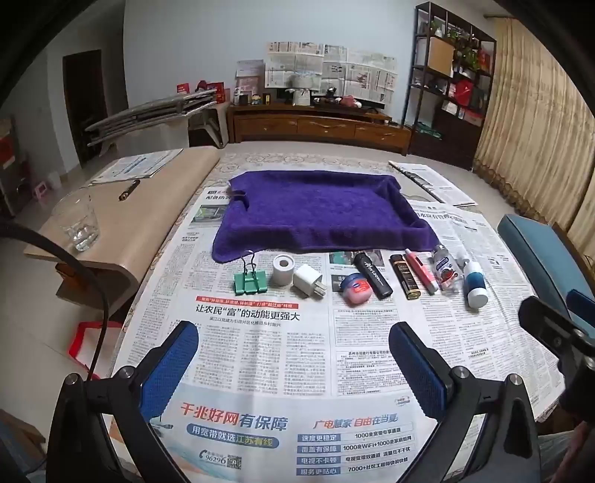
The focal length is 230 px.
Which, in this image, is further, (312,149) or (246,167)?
(312,149)

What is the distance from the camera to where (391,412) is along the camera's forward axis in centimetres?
18.6

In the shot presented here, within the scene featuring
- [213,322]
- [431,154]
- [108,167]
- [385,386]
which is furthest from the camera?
[431,154]

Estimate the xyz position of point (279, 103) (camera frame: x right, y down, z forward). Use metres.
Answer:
(-0.141, -1.468, 1.806)

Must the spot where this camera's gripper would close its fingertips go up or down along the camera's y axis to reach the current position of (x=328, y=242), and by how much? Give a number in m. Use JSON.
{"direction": "up", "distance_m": 0.060}

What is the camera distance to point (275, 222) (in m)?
0.395

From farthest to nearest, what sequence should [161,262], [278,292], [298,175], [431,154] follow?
1. [431,154]
2. [298,175]
3. [161,262]
4. [278,292]

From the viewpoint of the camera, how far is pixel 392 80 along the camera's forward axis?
1.606 m

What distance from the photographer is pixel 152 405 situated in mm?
58

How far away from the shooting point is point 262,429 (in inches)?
6.93

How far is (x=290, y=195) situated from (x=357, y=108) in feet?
6.360

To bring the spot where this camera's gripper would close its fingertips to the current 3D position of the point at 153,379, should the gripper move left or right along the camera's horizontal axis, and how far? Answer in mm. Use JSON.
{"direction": "left", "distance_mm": 51}

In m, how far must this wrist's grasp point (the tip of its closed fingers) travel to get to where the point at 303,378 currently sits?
0.126

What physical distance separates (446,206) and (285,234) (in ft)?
1.432

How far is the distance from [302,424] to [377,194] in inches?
18.62

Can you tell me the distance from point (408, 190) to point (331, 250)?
1.135 ft

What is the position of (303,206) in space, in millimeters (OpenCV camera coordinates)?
(18, -101, 433)

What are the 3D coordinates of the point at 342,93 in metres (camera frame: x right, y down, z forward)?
(0.473, -1.608, 1.763)

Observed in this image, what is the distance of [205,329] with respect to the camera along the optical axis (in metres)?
0.251

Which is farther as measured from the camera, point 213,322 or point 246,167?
point 246,167

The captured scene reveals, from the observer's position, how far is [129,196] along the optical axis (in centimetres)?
38.8

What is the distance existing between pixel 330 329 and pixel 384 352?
0.235 feet

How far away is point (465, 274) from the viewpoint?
1.011 feet

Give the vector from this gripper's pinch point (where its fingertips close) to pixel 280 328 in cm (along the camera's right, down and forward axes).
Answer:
(-1.5, 4.7, 12.8)

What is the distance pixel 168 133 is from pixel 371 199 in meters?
1.383

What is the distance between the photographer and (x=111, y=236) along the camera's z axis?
0.298 m
